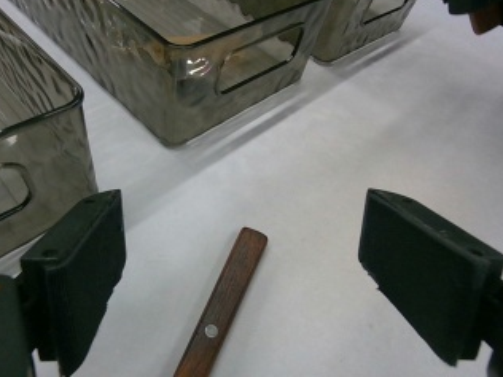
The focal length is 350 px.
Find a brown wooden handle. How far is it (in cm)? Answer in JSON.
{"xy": [202, 349], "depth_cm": 15.3}
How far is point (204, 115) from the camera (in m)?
0.229
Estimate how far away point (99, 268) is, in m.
0.080
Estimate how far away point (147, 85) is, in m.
0.211
